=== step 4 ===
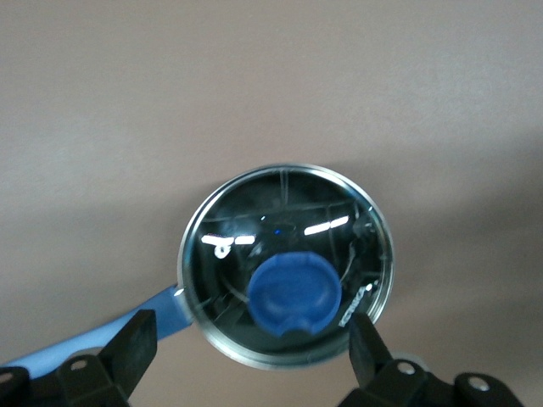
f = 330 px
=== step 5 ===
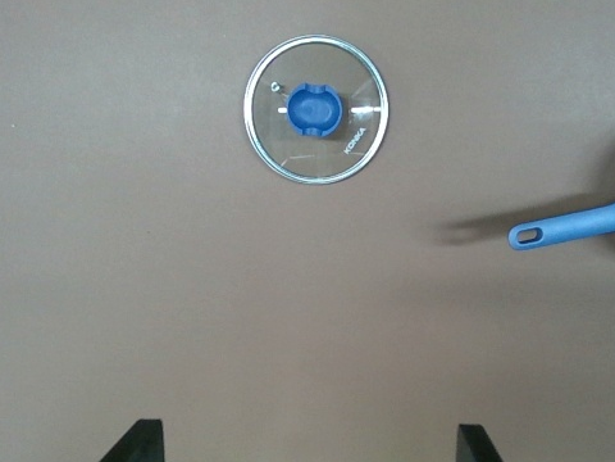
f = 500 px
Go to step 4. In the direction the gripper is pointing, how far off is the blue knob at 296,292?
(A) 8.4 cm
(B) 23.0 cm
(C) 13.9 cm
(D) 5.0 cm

D

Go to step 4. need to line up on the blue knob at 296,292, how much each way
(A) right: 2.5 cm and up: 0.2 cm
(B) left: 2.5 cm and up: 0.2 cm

A

